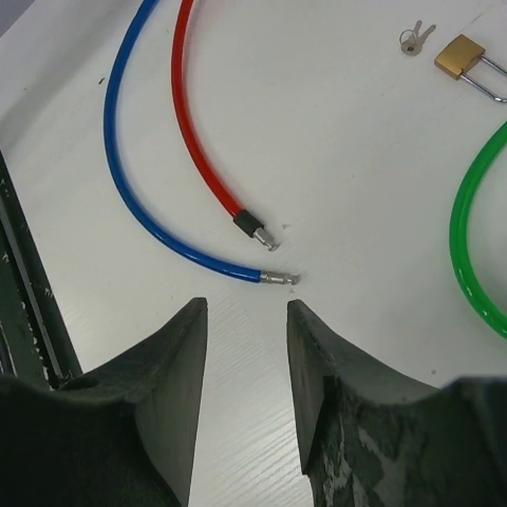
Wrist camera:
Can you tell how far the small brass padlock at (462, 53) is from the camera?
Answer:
34.1 cm
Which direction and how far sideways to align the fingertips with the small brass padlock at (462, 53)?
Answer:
right by 17.8 cm
